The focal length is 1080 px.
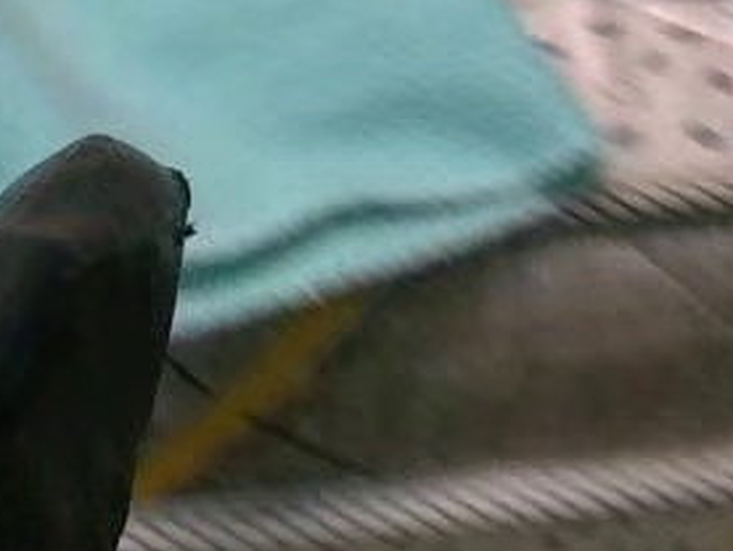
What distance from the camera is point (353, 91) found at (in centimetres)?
24.5

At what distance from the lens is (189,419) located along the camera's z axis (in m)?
0.245

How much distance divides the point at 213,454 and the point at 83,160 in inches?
6.57

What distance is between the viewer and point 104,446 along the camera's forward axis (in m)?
0.082

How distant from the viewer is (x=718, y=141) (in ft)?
0.782

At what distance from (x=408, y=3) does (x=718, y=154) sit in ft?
0.280

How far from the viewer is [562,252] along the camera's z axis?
23.1 centimetres

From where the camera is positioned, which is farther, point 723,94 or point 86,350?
point 723,94

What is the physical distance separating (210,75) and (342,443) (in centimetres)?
9.1

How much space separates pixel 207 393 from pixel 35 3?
112 millimetres

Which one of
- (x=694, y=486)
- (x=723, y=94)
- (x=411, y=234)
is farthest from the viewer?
(x=694, y=486)

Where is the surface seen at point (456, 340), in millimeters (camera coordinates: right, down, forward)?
(20, 14, 238)

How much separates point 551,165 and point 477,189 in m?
0.017

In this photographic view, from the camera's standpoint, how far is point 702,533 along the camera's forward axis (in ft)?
0.975

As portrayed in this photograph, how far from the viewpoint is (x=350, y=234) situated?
21.8 centimetres

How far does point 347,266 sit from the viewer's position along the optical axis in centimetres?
21.4

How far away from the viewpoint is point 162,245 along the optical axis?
0.094 metres

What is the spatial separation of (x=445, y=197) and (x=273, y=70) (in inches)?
2.37

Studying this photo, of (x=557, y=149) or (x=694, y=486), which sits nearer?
(x=557, y=149)

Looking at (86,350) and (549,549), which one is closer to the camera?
(86,350)

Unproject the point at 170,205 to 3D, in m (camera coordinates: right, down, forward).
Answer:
(-0.018, -0.006, 0.099)

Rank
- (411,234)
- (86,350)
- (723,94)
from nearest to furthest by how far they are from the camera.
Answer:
(86,350)
(411,234)
(723,94)

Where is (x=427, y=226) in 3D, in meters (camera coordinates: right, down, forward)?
(0.012, -0.010, 0.218)
